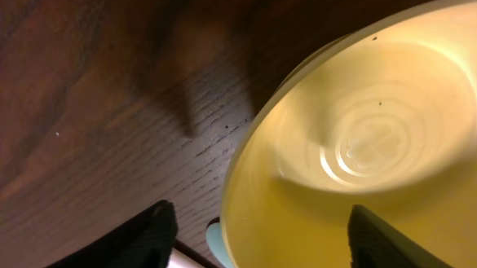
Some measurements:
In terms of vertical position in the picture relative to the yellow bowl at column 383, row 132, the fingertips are further down.
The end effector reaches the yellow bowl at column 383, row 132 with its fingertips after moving 2 inches to the right, 1 inch up and 1 inch forward.
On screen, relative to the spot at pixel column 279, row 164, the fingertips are lower.
